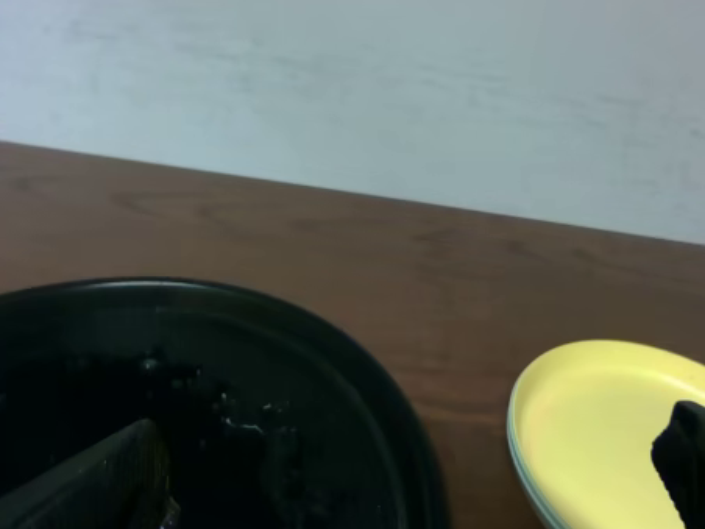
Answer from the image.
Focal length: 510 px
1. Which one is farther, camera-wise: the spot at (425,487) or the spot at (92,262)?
The spot at (92,262).
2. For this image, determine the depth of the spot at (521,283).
46.7 centimetres.
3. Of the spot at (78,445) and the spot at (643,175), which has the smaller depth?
The spot at (78,445).
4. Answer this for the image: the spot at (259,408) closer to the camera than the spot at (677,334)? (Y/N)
Y.
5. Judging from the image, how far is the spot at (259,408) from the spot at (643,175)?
50.2 centimetres.
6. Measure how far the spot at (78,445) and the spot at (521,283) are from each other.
36.6 centimetres.
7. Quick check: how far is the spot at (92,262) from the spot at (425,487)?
33.6 centimetres.
